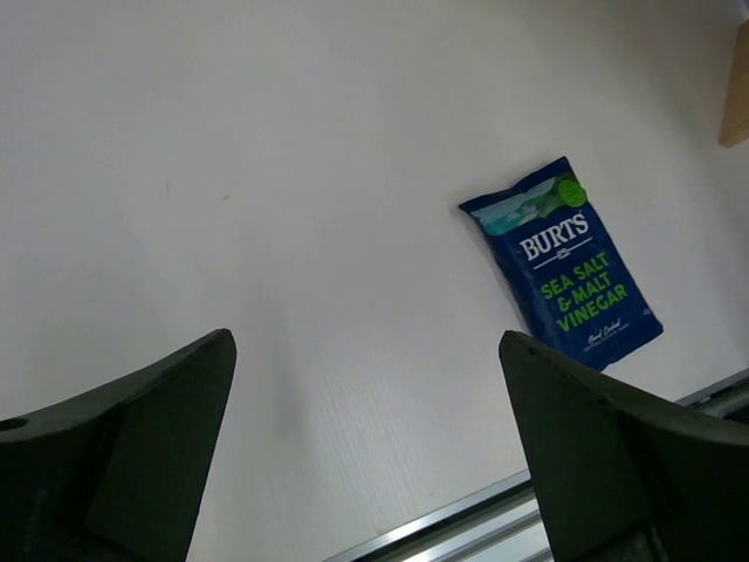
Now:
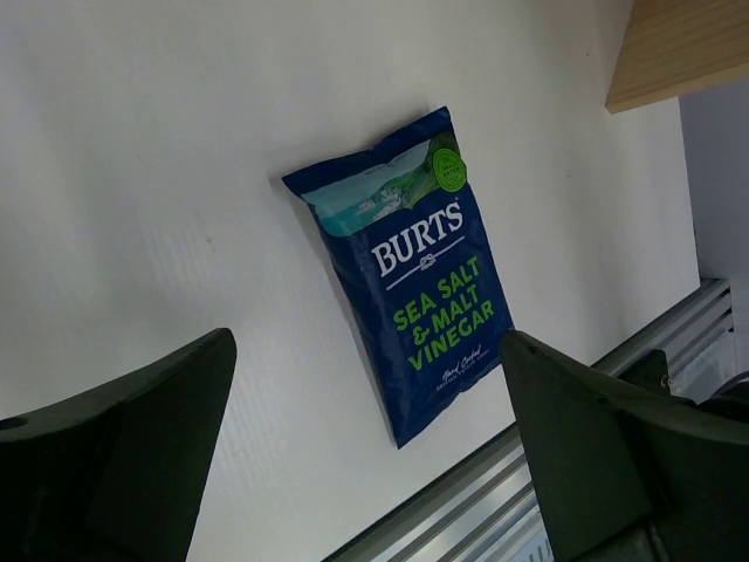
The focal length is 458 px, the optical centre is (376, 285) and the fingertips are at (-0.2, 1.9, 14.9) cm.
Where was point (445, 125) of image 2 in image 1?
[565, 167]
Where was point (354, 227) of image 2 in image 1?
[505, 228]
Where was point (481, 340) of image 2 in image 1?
[619, 314]
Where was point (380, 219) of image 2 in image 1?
[524, 224]
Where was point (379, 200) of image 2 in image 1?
[521, 212]
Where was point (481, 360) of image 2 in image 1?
[622, 332]
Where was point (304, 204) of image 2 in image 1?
[473, 219]
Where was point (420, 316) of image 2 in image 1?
[562, 290]
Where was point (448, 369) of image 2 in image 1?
[593, 334]
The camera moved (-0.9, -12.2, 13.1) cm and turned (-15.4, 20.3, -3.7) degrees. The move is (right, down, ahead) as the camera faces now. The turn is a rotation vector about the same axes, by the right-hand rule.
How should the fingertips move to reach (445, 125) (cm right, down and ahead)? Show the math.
In image 1: (565, 167)
Lens distortion: small
With the camera's turn undone = (565, 167) rotated by (15.4, -20.3, 3.7) degrees = (413, 46)
Parallax in y = 46 - 125 = -79 px
Pixels from centre = 46 - 285 = -239 px
Depth = (focal length * move down - pixels from centre * move ahead) / parallax = (458 * (-12.2) - (-239) * 13.1) / (-79) = (-5587.6 - (-3130.9)) / (-79) = -2456.7 / (-79) = 31.1 cm
Right of the camera = (x - centre x) * depth / focal length = (445 - 376) * 31.1 / 458 = 4.7 cm
Down from the camera = (y - centre y) * depth / focal length = (125 - 285) * 31.1 / 458 = -10.9 cm
From the fingertips = (right, down, depth) - fingertips = (4.7, -10.9, 31.1) - (-0.2, 1.9, 14.9) = (4.9, -12.8, 16.2) cm
Is that point where the fingertips would close? no
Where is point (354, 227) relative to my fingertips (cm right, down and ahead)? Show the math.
In image 1: (505, 228)
Lens distortion: small
With the camera's turn undone = (505, 228) rotated by (15.4, -20.3, 3.7) degrees = (349, 103)
Parallax in y = 103 - 227 = -124 px
Pixels from centre = 103 - 285 = -182 px
Depth = (focal length * move down - pixels from centre * move ahead) / parallax = (458 * (-12.2) - (-182) * 13.1) / (-124) = (-5587.6 - (-2384.2)) / (-124) = -3203.4 / (-124) = 25.8 cm
Right of the camera = (x - centre x) * depth / focal length = (354 - 376) * 25.8 / 458 = -1.2 cm
Down from the camera = (y - centre y) * depth / focal length = (227 - 285) * 25.8 / 458 = -3.3 cm
From the fingertips = (right, down, depth) - fingertips = (-1.2, -3.3, 25.8) - (-0.2, 1.9, 14.9) = (-1.0, -5.2, 10.9) cm
Is that point where the fingertips would close? no
